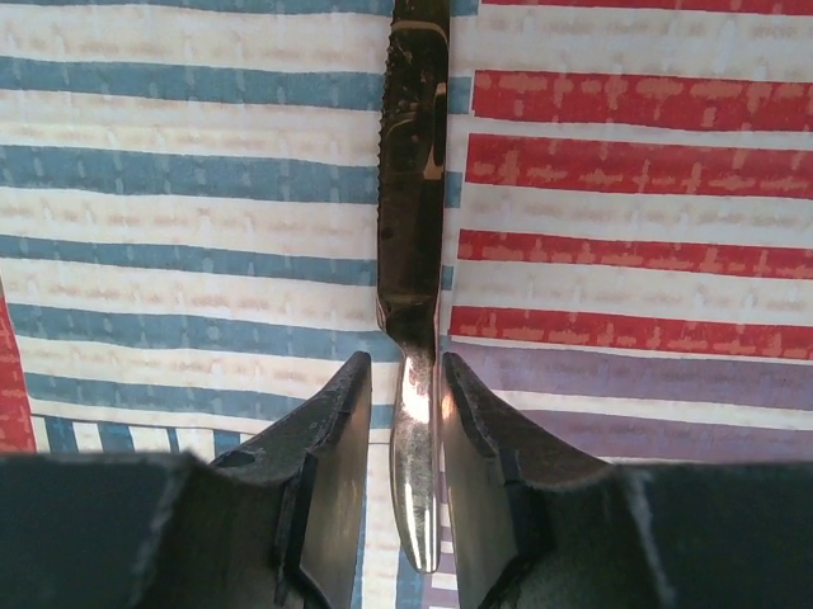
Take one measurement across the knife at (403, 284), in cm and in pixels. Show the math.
Actual size ≈ 1.8 cm
Edge pixels: (378, 284), (440, 286)
Size in pixels = √((440 - 378)² + (286 - 284)²) = 62 px
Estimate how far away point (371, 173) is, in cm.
14.3
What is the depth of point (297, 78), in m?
0.136
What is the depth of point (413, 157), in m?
0.136
